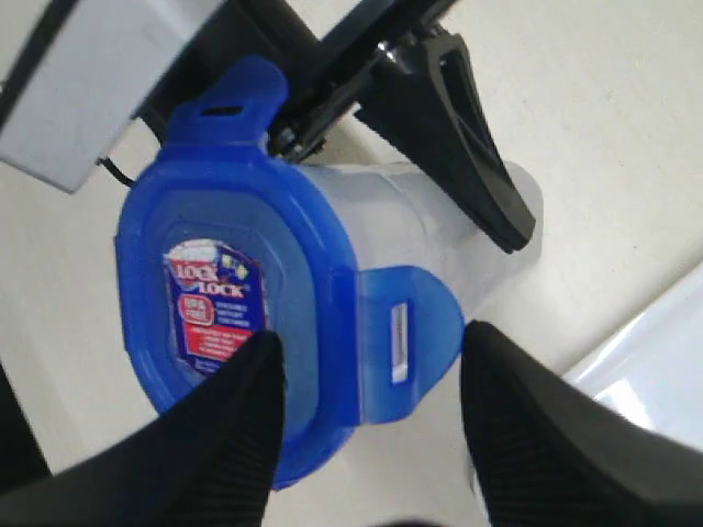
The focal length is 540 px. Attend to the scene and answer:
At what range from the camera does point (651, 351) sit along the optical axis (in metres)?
0.277

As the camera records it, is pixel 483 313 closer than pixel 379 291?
No

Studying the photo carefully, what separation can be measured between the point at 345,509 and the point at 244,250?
24.9cm

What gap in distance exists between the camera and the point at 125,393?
369mm

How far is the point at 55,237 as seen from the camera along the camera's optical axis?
0.388 metres

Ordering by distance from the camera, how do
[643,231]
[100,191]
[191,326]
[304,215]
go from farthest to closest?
[100,191] → [643,231] → [191,326] → [304,215]

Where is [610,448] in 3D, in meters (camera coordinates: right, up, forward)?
(0.032, -0.026, 0.067)

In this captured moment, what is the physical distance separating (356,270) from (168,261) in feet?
0.158

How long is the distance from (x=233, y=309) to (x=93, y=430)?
322 mm

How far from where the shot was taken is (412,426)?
0.307 m

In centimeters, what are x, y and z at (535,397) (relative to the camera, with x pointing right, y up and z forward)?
(2.8, -2.4, 8.2)

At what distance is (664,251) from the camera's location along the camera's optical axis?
27.8 centimetres

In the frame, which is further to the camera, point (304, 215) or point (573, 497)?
point (304, 215)

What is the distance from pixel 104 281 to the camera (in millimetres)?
373

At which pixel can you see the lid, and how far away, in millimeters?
[220, 287], 123 millimeters

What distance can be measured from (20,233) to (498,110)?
1.136ft

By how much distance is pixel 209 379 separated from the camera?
9.2cm

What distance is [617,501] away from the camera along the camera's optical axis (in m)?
0.053
